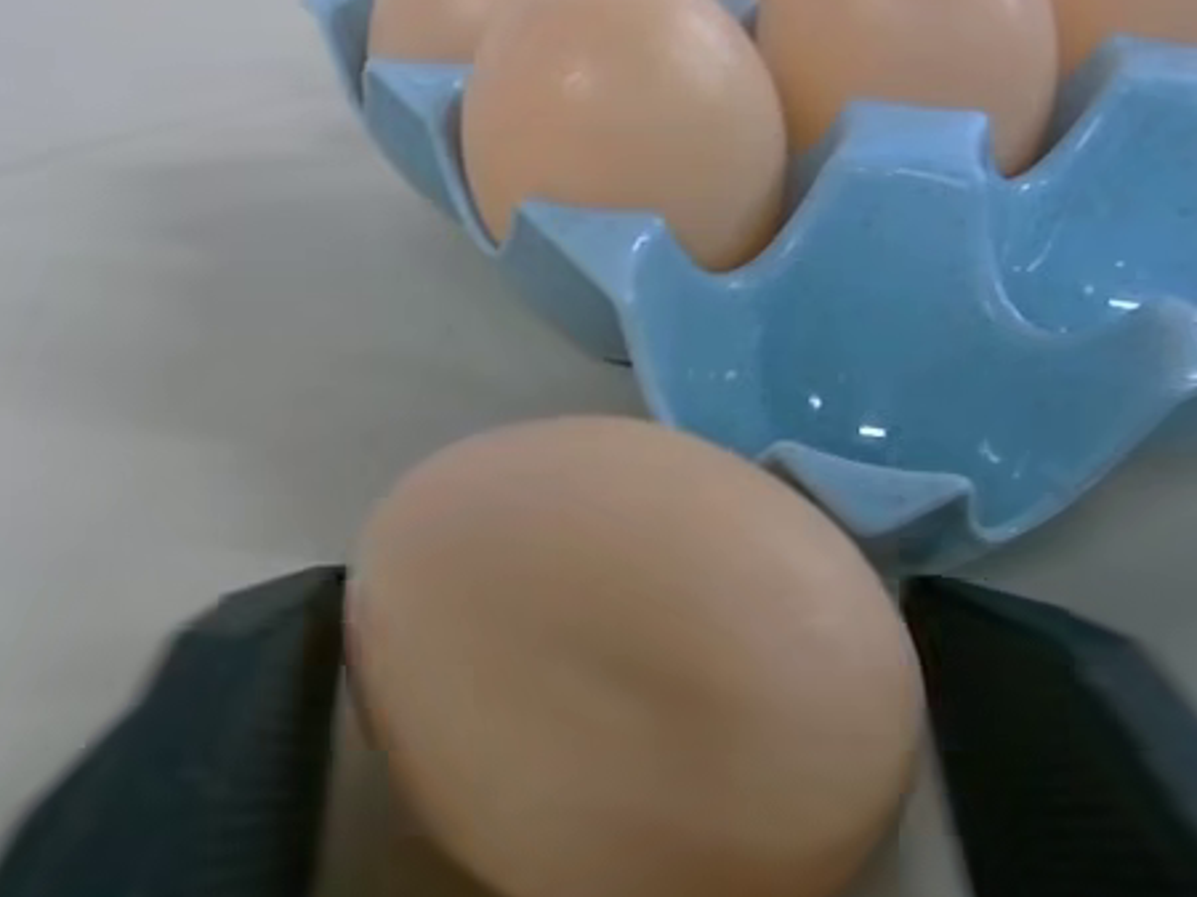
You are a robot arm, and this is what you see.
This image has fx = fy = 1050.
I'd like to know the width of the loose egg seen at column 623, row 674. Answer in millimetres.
It's about 47 mm across.
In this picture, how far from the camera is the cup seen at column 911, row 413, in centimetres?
11.8 cm.
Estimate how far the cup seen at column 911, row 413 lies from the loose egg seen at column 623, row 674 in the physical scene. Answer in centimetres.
Straight line: 6.0 cm.
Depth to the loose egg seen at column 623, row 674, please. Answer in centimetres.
The loose egg seen at column 623, row 674 sits about 7.5 cm away.
